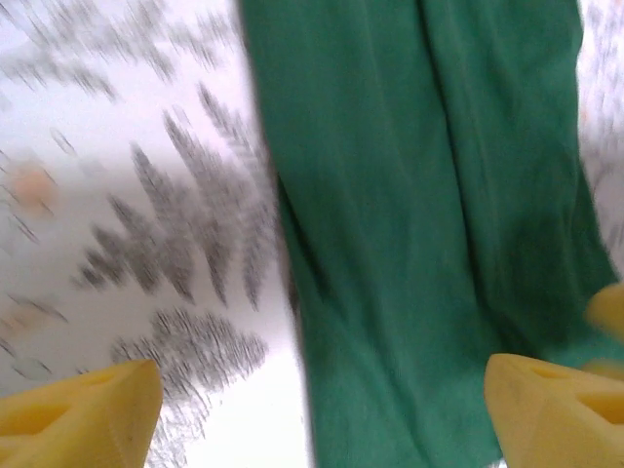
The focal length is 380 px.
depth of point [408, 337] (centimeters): 17.9
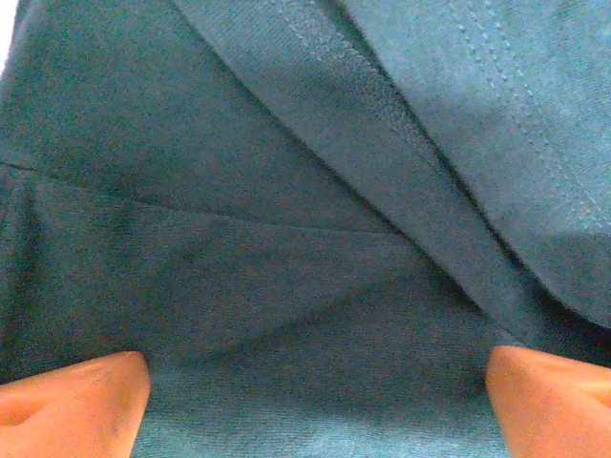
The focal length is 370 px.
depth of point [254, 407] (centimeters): 9.7
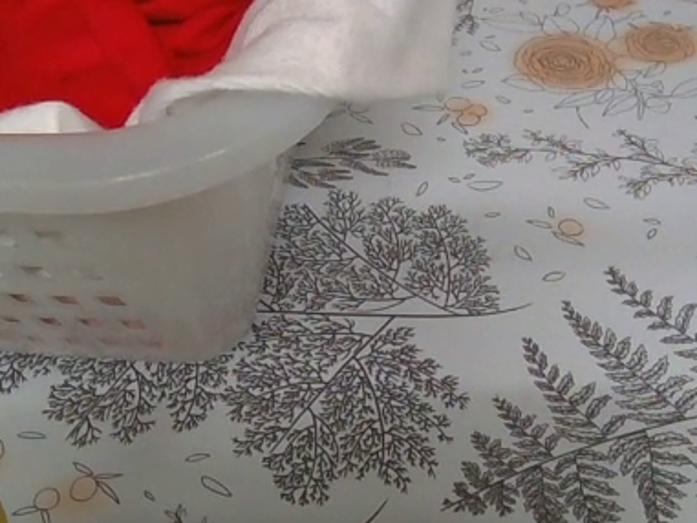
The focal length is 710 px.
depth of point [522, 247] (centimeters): 22.1
